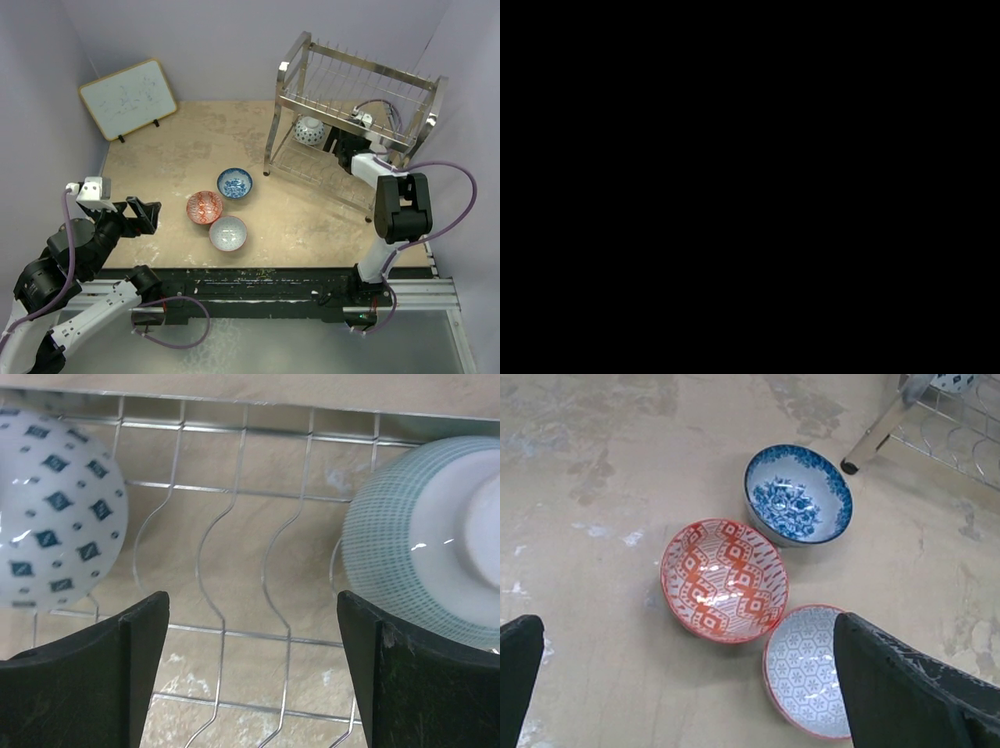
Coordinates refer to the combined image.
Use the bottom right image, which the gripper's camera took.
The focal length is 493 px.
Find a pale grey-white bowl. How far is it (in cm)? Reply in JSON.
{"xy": [810, 670], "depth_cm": 45.0}
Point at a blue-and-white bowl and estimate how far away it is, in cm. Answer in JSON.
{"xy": [798, 493], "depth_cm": 55.3}
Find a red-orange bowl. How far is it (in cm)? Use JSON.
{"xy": [726, 578], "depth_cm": 48.7}
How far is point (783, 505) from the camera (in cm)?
54.8
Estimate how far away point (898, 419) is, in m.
0.53
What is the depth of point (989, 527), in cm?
63.4
